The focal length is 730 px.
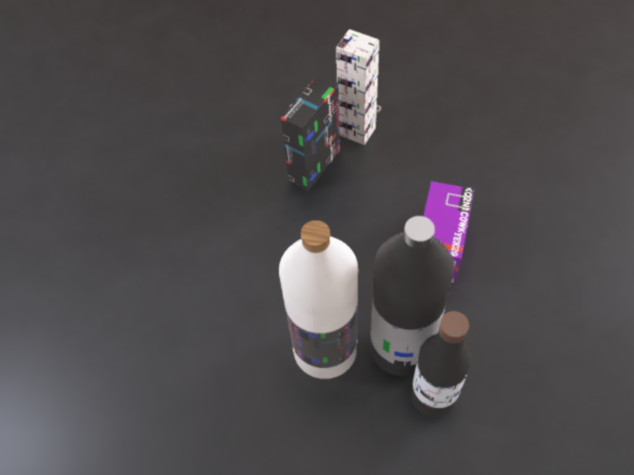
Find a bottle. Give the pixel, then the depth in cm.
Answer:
[442, 367], 82.7 cm

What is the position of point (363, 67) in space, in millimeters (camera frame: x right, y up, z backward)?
(66, 243, -1044)

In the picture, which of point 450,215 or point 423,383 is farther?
point 450,215

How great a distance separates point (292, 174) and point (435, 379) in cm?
43.0

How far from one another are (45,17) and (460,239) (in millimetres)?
916

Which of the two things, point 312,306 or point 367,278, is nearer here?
point 312,306

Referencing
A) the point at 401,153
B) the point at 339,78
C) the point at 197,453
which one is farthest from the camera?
the point at 401,153

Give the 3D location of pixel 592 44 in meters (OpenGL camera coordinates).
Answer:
(0.483, 0.339, -1.287)

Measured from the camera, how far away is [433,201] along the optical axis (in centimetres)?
104.4

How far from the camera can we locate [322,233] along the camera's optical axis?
0.747 meters

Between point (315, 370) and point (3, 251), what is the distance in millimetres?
529

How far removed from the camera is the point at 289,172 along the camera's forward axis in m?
1.138

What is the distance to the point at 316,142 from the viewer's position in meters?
1.086

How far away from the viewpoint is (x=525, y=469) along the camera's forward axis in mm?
921

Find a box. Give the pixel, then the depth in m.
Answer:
[312,132], 1.056 m

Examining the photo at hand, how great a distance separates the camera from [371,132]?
1.202m

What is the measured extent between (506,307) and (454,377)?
0.772 ft

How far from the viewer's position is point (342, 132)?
119.6 centimetres

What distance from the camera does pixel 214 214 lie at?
1.137 m
